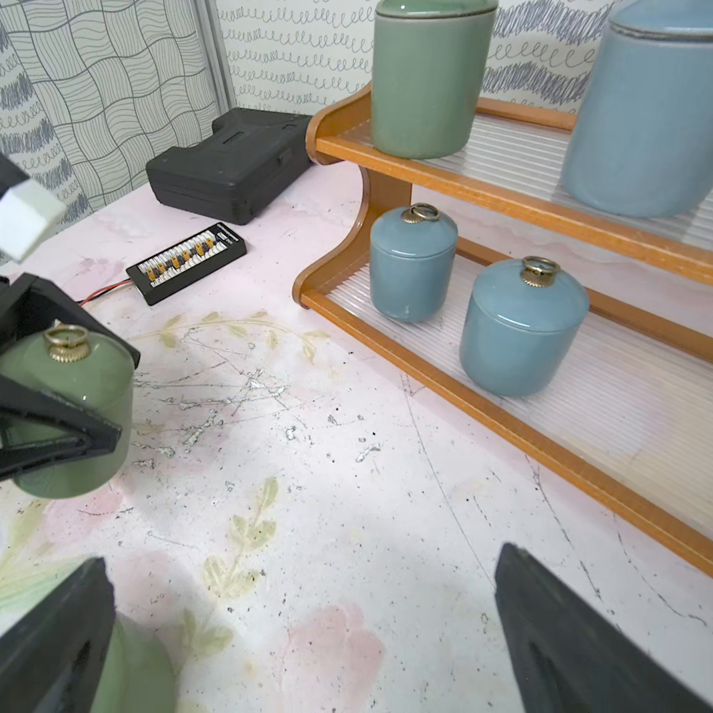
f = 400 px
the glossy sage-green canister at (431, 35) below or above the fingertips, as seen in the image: Above.
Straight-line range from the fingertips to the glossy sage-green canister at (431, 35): 29 cm.
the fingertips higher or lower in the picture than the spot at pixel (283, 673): Higher.
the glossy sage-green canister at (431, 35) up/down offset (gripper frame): Up: 14 cm.
